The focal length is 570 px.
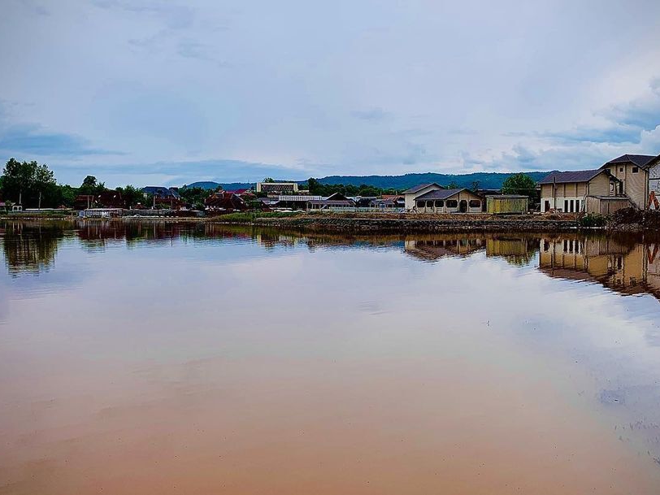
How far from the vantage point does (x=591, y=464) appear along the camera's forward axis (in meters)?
5.54

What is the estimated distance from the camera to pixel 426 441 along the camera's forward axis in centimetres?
610

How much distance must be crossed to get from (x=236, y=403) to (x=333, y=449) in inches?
70.6

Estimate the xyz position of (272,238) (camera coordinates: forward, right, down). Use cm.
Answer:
(3916, -387, -61)

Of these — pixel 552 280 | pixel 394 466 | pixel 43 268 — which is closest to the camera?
pixel 394 466

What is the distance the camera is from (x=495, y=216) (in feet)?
153

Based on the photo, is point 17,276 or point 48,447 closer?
point 48,447

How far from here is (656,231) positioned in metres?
38.2

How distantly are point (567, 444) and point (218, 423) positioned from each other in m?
3.88

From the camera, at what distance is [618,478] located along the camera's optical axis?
17.3ft

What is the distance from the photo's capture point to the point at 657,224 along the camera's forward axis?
129 ft

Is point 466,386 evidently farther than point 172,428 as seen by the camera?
Yes

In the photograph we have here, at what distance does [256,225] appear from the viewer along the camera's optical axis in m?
58.9

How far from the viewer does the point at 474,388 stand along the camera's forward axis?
25.3 ft

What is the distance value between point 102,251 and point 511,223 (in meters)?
29.5

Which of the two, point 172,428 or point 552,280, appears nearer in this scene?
point 172,428

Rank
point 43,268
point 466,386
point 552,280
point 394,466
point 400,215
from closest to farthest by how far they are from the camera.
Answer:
point 394,466, point 466,386, point 552,280, point 43,268, point 400,215

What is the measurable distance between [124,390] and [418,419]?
3.96 metres

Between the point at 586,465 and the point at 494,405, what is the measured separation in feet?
5.50

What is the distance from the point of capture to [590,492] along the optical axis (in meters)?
5.08

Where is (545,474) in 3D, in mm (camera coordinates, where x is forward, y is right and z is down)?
(5414, 2066, 2171)

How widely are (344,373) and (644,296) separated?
9621 mm

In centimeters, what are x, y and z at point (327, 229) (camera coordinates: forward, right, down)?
(4911, -15, -153)
